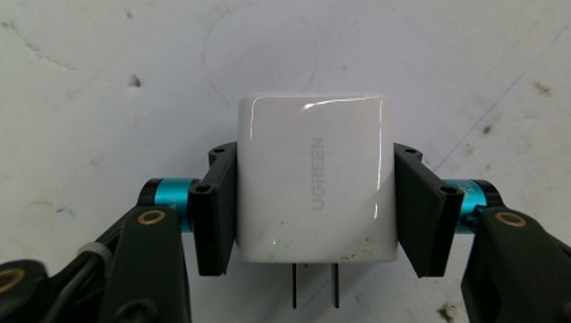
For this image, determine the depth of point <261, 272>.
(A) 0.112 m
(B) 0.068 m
A

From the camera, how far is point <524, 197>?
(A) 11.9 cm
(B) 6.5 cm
A

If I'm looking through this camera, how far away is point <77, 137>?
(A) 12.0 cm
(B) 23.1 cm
A

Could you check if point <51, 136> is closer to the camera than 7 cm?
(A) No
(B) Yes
A

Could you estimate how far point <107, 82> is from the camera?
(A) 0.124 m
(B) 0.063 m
A

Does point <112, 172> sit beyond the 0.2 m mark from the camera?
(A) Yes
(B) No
B

